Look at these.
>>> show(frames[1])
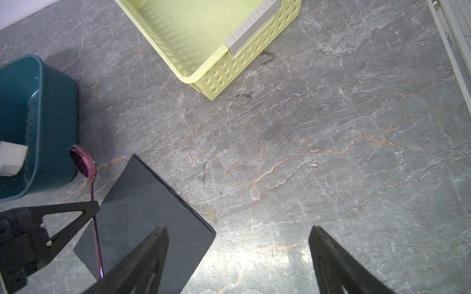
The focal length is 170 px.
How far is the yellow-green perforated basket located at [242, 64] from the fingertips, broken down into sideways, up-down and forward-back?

Right: 9 mm, up: 73 mm, forward: 211 mm

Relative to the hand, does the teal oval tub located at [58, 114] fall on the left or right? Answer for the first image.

Left

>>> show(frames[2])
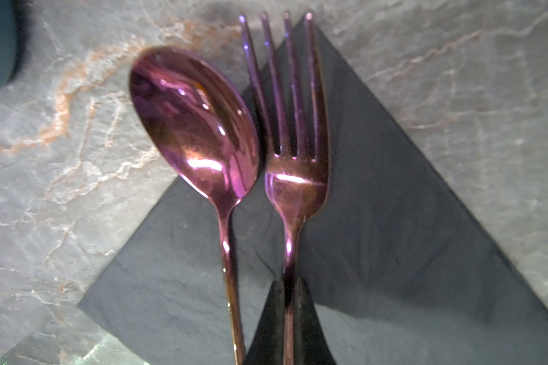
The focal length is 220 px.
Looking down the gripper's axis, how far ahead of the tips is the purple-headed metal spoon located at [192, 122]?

6 mm

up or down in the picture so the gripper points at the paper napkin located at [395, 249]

Up

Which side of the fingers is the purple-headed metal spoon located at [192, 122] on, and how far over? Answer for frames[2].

Left: 28 mm

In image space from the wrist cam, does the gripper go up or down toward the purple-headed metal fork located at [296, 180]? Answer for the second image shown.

Up

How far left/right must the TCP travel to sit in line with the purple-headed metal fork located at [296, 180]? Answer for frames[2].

Right: 4 mm

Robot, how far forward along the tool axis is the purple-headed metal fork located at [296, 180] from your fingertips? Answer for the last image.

5 mm

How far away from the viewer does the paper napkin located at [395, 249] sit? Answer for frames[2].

82 mm

